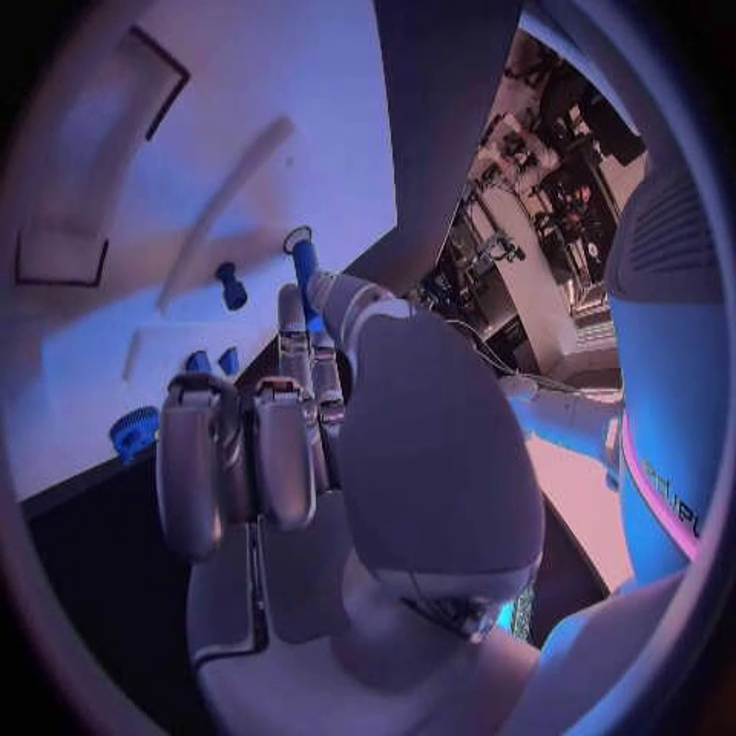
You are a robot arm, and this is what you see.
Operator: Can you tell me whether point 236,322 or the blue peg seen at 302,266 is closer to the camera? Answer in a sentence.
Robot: Of the blue peg seen at 302,266 and point 236,322, the one nearer the lens is the blue peg seen at 302,266.
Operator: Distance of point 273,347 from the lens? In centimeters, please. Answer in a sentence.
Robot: Point 273,347 sits 27.8 cm from the camera.
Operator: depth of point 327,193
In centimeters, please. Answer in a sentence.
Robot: From the look of it, point 327,193 is 11.7 cm from the camera.
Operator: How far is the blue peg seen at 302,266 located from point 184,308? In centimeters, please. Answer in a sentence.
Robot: A straight line from the blue peg seen at 302,266 to point 184,308 would be 8.2 cm long.
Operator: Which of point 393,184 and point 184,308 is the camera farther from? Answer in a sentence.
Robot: From the camera's viewpoint, the farther of point 393,184 and point 184,308 is point 393,184.
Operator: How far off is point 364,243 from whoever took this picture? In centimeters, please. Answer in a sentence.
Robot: Looking through the camera, point 364,243 is about 20.7 cm away.
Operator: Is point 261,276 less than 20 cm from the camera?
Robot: Yes
